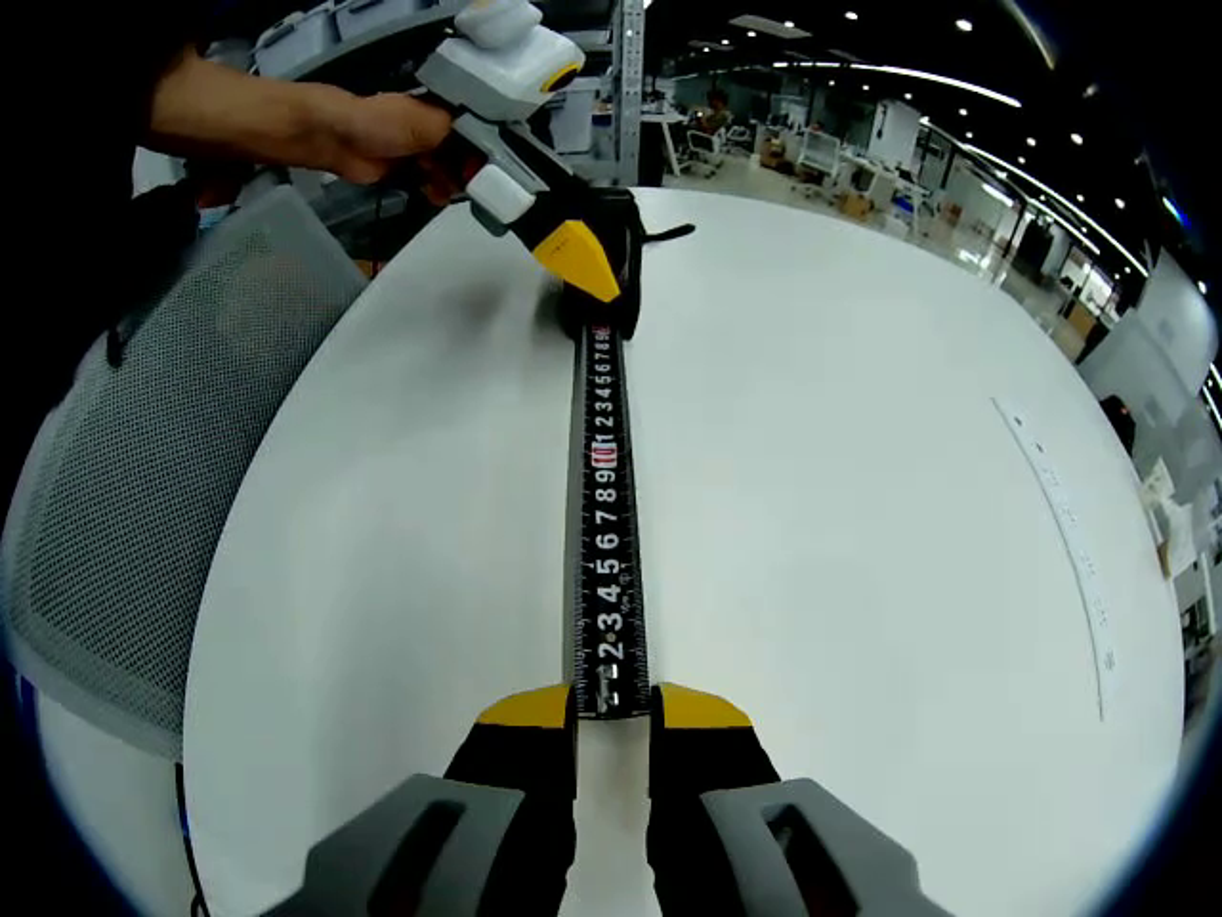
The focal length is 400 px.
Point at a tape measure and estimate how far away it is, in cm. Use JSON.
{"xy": [608, 600], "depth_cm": 12.7}
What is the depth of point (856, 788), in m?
0.103
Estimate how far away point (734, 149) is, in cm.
355.0
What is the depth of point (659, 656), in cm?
13.7
